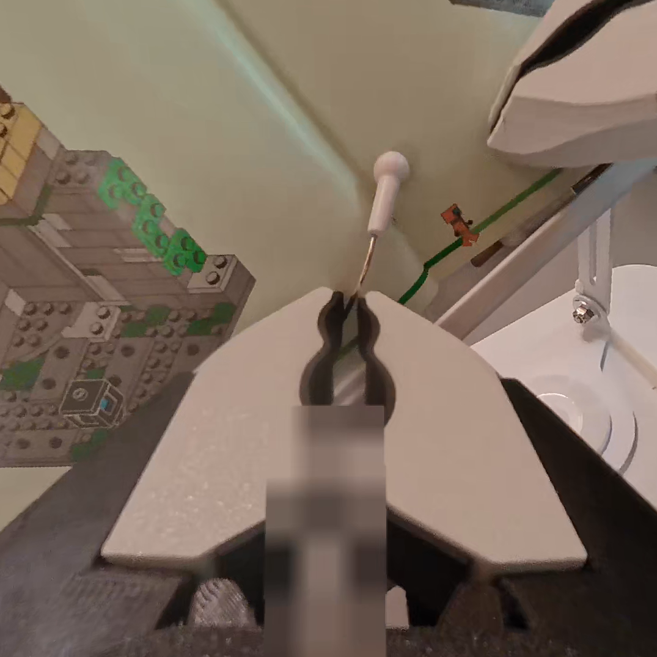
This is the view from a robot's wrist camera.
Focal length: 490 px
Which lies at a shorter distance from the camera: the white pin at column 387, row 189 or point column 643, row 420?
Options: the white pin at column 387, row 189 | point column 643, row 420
the white pin at column 387, row 189
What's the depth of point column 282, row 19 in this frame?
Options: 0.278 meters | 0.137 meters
0.137 meters
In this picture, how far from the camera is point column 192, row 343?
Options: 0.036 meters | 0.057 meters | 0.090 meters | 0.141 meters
0.141 meters
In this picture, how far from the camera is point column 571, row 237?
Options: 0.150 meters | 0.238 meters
0.150 meters
